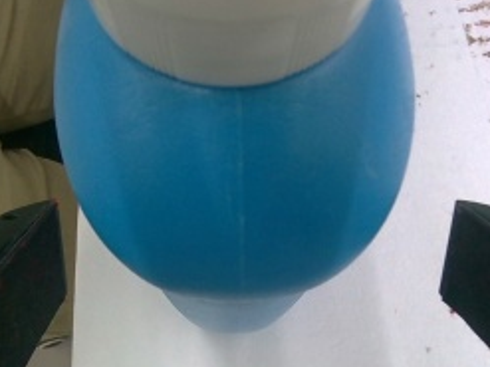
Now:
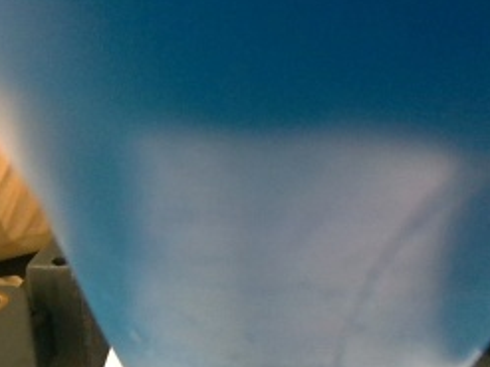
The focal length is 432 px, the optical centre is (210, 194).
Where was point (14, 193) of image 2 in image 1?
[15, 71]
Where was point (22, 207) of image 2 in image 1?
[23, 84]
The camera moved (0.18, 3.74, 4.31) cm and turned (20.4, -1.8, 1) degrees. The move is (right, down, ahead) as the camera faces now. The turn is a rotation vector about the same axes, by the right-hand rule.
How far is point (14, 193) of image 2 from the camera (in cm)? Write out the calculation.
In image 1: (15, 71)
Lens distortion: small
Without the rotation = (15, 71) rotated by (-20.4, 1.8, -1) degrees = (37, 232)
Disparity in y = 232 − 193 = 39 px
Pixels from centre = 232 − 194 = 38 px
Depth = (focal length × move down − pixels from centre × move ahead) / disparity = (432 × 3.74 − 38 × 4.31) / 39 = (1615.68 − 163.78) / 39 = 1451.9 / 39 = 37.2 cm
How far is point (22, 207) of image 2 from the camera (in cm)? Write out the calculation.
In image 1: (23, 84)
Lens distortion: small
Without the rotation = (23, 84) rotated by (-20.4, 1.8, -1) degrees = (43, 244)
Disparity in y = 244 − 207 = 37 px
Pixels from centre = 244 − 194 = 50 px
Depth = (focal length × move down − pixels from centre × move ahead) / disparity = (432 × 3.74 − 50 × 4.31) / 37 = (1615.68 − 215.5) / 37 = 1400.18 / 37 = 37.8 cm
